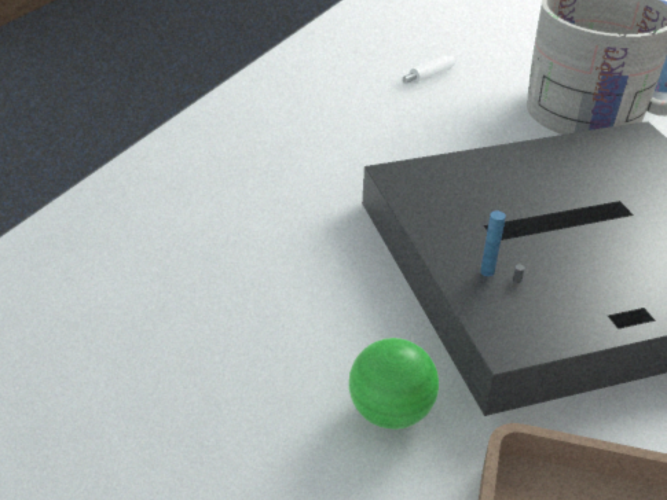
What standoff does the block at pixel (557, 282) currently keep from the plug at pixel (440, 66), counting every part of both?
Approx. 0.126 m

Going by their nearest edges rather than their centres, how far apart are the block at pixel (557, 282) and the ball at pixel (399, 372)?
Approx. 0.021 m

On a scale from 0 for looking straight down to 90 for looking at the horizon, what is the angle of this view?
Approx. 51°

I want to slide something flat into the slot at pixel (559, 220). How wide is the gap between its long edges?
Approx. 0.014 m

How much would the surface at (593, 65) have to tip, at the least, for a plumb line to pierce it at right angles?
Approx. 89°

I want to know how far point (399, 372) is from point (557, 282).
Approx. 0.110 m

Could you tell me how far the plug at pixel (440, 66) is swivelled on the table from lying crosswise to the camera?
Approx. 40°

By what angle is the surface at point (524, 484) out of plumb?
Approx. 90°

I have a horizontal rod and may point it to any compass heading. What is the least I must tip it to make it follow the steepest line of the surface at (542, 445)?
Approx. 90°

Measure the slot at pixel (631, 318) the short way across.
Approx. 0.010 m

